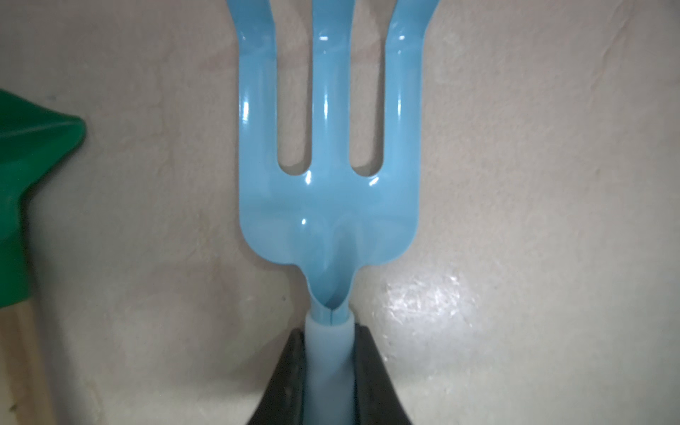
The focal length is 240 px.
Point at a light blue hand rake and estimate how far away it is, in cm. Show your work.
Location: (329, 220)
Edges: (239, 190), (418, 190)
Apparent size = 418 - 239 = 179 px
Actual size ~ 6.5 cm
Depth = focal length * actual size / apparent size = 240 * 6.5 / 179 = 8.7 cm
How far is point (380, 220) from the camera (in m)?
0.087
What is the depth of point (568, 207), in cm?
8.7
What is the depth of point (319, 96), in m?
0.084
